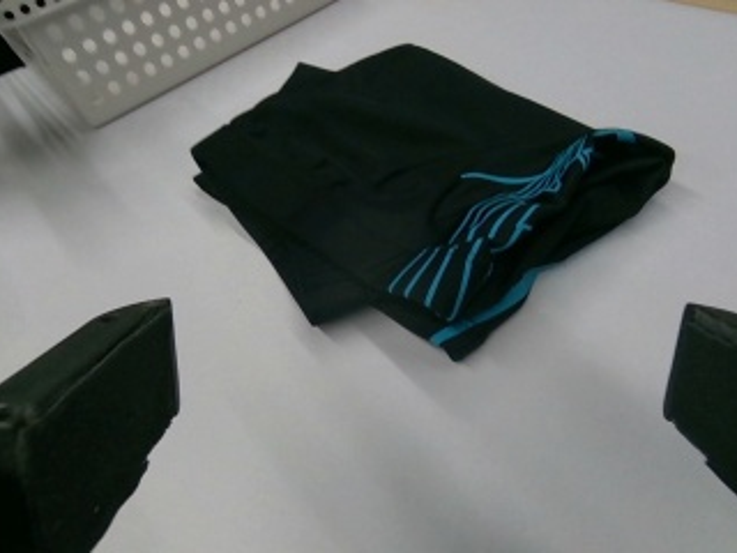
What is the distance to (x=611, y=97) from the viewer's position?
11.65 inches

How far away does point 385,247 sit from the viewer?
8.78 inches

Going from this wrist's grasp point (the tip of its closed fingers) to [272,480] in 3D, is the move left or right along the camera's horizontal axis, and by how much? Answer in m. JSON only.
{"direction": "left", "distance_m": 0.045}

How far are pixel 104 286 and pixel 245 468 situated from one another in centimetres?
13.9

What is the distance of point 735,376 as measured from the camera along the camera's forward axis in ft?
0.245

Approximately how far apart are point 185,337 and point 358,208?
103mm

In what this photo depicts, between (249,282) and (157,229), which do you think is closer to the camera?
(249,282)

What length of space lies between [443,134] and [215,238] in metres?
0.138

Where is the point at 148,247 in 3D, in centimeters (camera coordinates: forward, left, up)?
(28.3, 12.5, 1.6)

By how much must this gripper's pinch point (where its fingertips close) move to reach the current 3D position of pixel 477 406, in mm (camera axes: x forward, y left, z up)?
(78, -33, -41)

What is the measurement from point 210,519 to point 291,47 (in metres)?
0.360

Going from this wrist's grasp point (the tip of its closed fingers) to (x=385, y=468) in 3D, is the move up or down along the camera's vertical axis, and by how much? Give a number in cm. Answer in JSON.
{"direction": "down", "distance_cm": 6.2}

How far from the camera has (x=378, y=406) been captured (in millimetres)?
198

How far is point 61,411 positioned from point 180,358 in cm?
18.0

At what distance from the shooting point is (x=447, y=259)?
0.190 metres

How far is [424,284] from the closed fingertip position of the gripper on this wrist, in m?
0.076

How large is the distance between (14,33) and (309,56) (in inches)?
7.98

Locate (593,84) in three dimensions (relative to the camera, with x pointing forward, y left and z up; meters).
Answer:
(0.308, -0.139, 0.119)

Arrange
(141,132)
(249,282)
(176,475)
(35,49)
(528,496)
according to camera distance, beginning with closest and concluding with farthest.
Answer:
(528,496)
(176,475)
(249,282)
(35,49)
(141,132)

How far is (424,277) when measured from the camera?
7.48 inches

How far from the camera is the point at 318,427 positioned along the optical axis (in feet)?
0.647

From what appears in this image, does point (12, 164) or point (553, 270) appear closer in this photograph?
point (553, 270)

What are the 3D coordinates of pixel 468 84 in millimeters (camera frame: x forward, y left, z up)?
(294, -59, 113)

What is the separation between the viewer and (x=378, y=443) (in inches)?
7.42

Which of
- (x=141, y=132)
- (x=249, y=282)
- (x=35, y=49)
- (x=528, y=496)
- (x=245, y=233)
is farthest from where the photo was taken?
(x=141, y=132)

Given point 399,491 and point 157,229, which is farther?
point 157,229

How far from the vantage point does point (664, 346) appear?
0.631 ft
